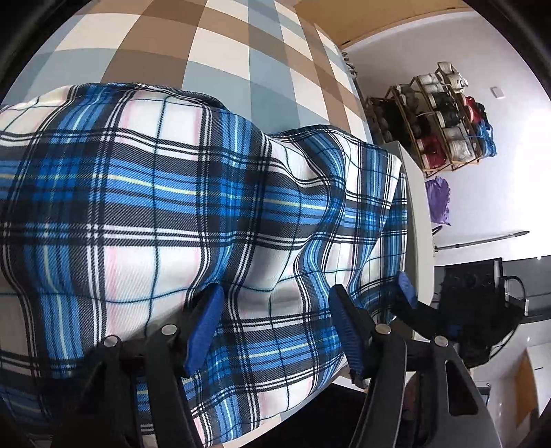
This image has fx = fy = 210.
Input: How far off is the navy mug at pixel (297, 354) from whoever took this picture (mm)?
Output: no navy mug in this image
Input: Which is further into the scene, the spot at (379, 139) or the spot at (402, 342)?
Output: the spot at (379, 139)
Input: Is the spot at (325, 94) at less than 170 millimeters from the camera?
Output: nope
